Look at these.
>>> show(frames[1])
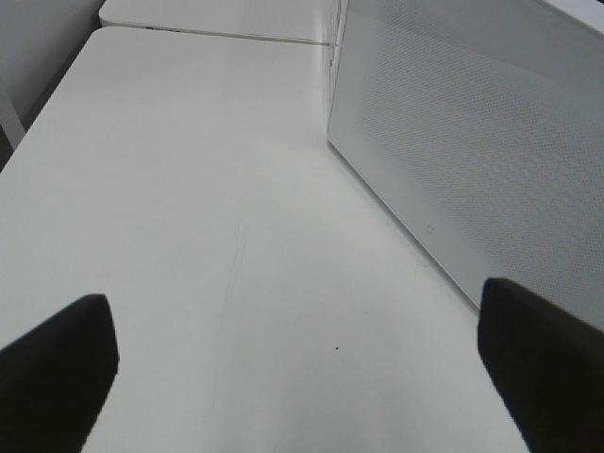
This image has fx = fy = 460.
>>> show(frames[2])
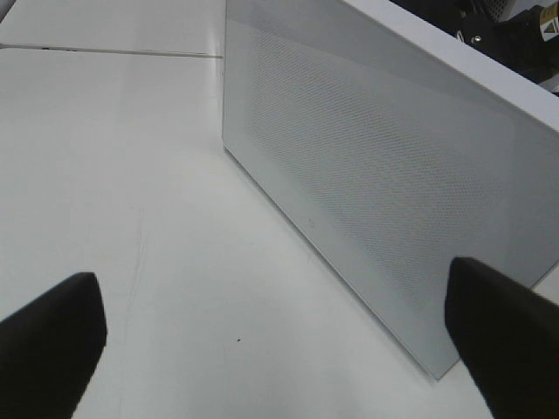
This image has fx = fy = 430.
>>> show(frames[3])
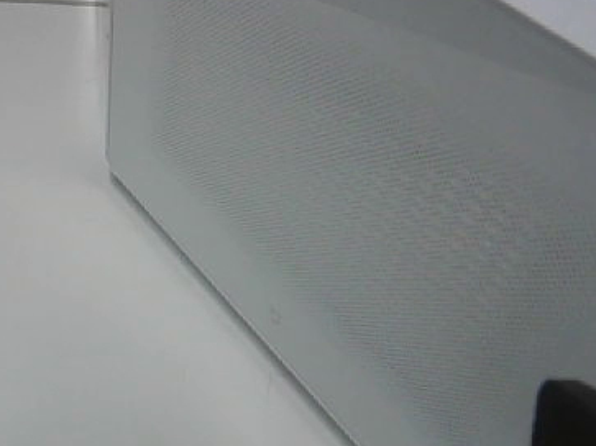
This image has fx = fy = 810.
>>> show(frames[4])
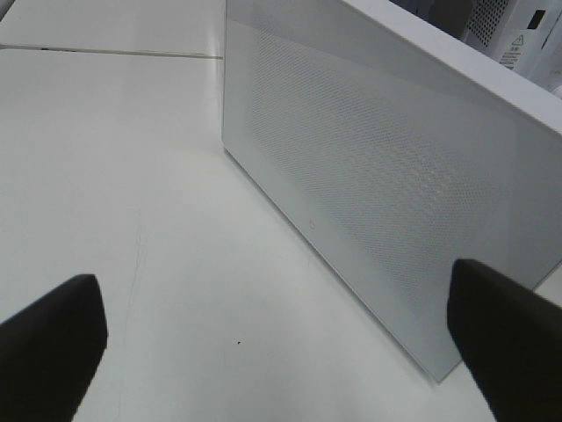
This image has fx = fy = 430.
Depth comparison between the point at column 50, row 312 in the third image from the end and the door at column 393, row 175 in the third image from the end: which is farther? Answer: the door at column 393, row 175 in the third image from the end
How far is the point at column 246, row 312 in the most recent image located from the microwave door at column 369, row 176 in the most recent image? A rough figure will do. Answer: approx. 18 centimeters
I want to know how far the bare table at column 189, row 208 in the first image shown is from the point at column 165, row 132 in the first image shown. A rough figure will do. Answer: approx. 12 centimeters
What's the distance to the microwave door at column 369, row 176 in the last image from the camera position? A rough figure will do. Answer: approx. 31 centimeters
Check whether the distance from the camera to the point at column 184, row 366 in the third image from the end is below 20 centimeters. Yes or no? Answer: no
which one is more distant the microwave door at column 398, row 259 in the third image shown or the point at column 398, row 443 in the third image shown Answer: the point at column 398, row 443 in the third image shown
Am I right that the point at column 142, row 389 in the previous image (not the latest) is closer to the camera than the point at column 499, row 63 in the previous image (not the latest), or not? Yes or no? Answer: no
